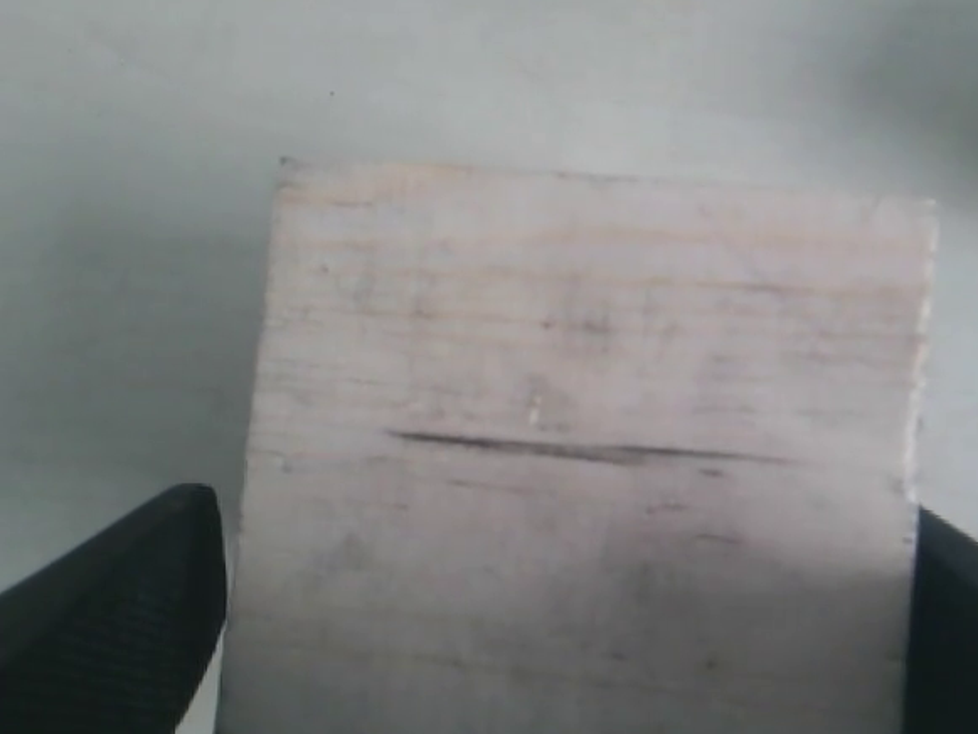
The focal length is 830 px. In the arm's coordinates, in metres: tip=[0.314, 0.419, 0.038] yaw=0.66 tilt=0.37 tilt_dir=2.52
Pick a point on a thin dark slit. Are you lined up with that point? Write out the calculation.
Thin dark slit: pixel (583, 450)
Spot straight below the gripper: (525, 535)
Offset right in the image ≈ 0.009 m
Offset up in the image ≈ 0.016 m
Image right, in the arm's axes = (cos(yaw), sin(yaw)) = (cos(0.66), sin(0.66)) = (0.790, 0.613)
Image up, in the arm's axes = (-sin(yaw), cos(yaw)) = (-0.613, 0.790)
Move = offset right × image right + offset up × image up = 0.009 × (0.790, 0.613) + 0.016 × (-0.613, 0.790) = (-0.003, 0.018) m
New position = tip + move = (0.314, 0.419) + (-0.003, 0.018) = (0.311, 0.437) m
Length of the move = √((-0.003)² + 0.018²) = 0.018 m
Lined up (within 0.02 m)? 0.018 < 0.02, so yes
